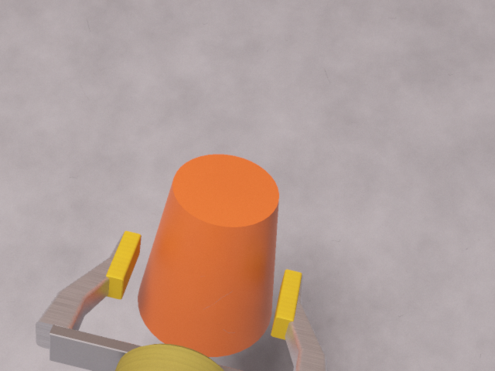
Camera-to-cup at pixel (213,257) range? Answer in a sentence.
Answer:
Its depth is about 16.5 inches.
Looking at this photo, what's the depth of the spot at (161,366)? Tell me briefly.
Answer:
Around 14.3 inches.
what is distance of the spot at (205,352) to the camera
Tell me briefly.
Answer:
Close to 18.0 inches.
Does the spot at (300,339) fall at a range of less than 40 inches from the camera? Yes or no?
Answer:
Yes.
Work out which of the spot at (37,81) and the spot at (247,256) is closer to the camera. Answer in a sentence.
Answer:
The closer one is the spot at (247,256).
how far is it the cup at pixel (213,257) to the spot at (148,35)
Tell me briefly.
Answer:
Approximately 18.0 inches.
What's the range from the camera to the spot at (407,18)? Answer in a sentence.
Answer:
It's about 32.4 inches away.
